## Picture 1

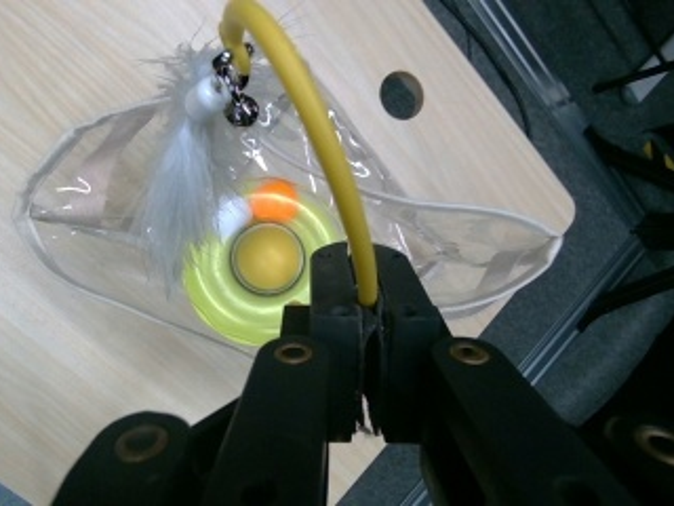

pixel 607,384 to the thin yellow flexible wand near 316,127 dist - 169 cm
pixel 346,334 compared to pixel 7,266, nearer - pixel 346,334
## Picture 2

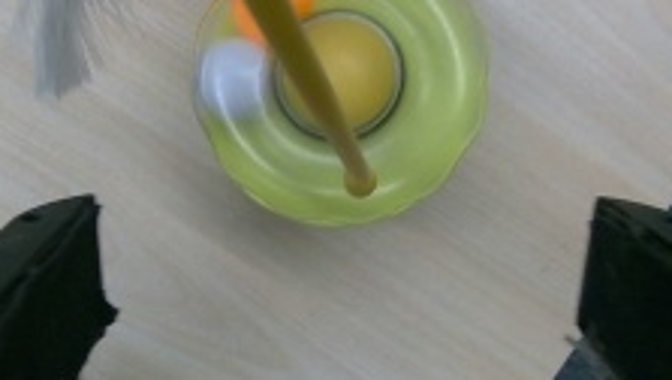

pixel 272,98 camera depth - 18 cm
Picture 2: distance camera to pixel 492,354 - 26 cm
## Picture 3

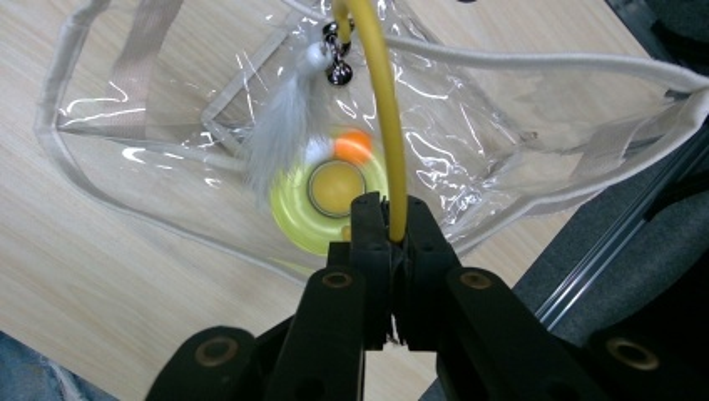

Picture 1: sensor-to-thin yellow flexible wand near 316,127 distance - 7 cm
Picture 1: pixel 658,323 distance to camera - 152 cm
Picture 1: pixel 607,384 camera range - 147 cm
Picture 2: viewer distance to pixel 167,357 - 24 cm
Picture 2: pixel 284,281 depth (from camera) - 24 cm
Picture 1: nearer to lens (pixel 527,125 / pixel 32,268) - pixel 32,268
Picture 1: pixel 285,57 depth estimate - 7 cm
